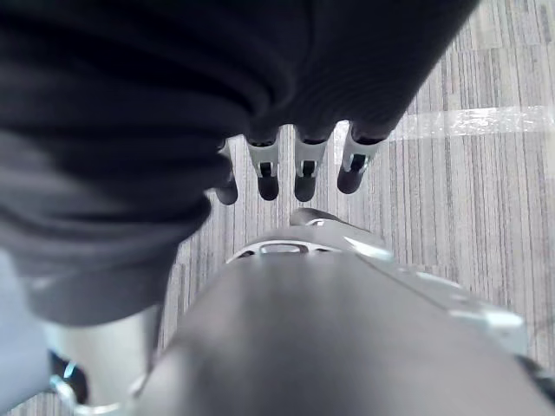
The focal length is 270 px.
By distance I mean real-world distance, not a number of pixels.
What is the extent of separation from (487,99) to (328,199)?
1.127 ft

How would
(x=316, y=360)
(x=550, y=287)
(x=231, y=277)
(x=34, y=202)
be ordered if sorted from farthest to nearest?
(x=550, y=287) → (x=231, y=277) → (x=316, y=360) → (x=34, y=202)

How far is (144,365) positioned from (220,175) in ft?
0.238

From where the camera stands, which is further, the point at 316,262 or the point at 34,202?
the point at 316,262

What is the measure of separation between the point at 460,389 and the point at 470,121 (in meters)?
0.599

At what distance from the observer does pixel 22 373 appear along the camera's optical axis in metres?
0.430

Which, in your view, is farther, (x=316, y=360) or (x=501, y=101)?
(x=501, y=101)

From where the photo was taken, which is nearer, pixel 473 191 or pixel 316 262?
pixel 316 262

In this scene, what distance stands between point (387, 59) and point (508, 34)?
0.682 metres

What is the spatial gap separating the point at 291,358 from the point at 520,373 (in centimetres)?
7.6

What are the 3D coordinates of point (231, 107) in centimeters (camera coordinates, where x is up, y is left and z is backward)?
(2.6, 0.7, -6.2)

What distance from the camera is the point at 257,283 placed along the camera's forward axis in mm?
138

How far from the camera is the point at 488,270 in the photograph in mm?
513

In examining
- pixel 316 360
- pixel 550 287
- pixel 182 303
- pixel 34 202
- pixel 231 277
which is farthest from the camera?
pixel 182 303

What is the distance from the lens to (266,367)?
0.307 ft

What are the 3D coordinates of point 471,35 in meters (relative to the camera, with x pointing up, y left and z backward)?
(0.353, -0.393, -0.514)

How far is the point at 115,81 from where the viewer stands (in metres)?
0.043

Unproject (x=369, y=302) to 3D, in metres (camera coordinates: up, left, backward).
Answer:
(-0.035, -0.046, -0.119)

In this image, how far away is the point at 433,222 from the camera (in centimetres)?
53.6

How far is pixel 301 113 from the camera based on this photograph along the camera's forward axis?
0.086 metres

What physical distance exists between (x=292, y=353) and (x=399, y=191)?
534 mm

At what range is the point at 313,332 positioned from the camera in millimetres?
105

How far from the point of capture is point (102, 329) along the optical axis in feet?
0.225
